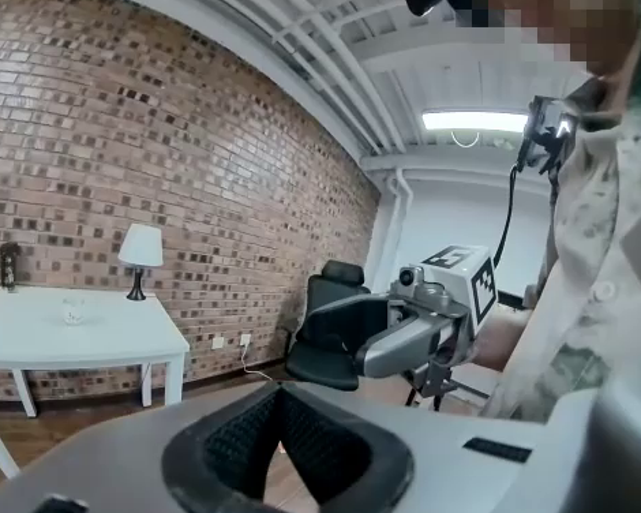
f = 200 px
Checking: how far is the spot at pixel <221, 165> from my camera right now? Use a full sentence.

In camera coordinates, the spot at pixel <221, 165> has a depth of 1142 mm.

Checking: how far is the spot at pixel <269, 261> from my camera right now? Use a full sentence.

In camera coordinates, the spot at pixel <269, 261> has a depth of 1607 mm.

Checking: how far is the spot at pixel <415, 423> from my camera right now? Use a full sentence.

In camera coordinates, the spot at pixel <415, 423> has a depth of 62 mm.

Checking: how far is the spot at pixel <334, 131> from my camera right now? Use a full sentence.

In camera coordinates, the spot at pixel <334, 131> has a depth of 2032 mm.

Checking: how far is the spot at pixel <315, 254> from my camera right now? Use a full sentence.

In camera coordinates, the spot at pixel <315, 254> has a depth of 2122 mm.

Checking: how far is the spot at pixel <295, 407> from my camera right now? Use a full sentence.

In camera coordinates, the spot at pixel <295, 407> has a depth of 81 mm.

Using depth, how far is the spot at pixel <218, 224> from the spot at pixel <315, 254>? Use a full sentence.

Taking depth into account, the spot at pixel <218, 224> and the spot at pixel <315, 254> are 1113 mm apart.

